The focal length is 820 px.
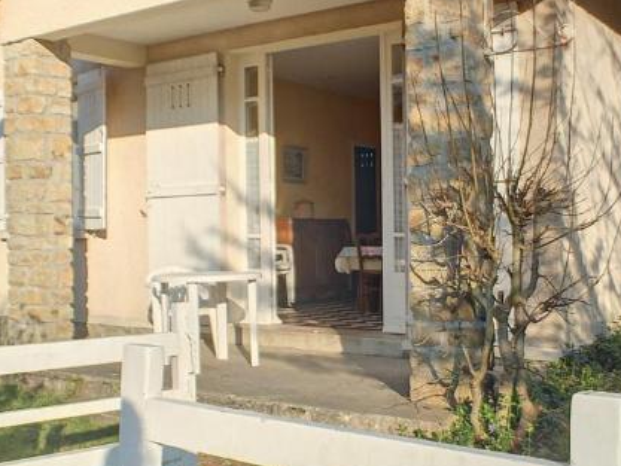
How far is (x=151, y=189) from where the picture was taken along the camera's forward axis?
25.6ft

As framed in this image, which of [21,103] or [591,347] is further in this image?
[21,103]

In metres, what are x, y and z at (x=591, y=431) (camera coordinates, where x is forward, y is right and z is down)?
(1.17, 0.40, 0.28)

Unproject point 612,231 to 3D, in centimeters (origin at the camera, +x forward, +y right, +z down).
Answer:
(665, 243, -1)

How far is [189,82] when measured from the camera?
296 inches

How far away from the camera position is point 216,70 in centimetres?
738

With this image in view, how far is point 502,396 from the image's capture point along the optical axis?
439 cm

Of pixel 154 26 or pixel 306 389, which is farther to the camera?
pixel 154 26

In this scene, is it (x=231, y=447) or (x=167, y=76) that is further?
(x=167, y=76)

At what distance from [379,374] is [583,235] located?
1795 millimetres

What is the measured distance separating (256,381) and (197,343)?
1.21 metres

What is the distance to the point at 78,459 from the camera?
2772 mm

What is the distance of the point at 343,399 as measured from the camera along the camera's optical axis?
485cm

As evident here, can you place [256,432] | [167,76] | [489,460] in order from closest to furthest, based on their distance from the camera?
[489,460] → [256,432] → [167,76]

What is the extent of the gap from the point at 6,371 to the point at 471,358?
2593mm

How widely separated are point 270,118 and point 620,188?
305 cm

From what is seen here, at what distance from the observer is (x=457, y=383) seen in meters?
4.55

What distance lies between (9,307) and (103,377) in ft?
5.72

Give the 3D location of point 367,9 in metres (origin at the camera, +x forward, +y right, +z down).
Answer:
(6.51, 0.44, -1.75)

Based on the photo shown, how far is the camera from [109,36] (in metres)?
7.52

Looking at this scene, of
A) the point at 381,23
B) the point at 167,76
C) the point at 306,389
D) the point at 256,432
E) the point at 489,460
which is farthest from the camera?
the point at 167,76

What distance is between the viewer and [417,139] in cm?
465

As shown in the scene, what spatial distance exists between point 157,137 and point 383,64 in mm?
2430
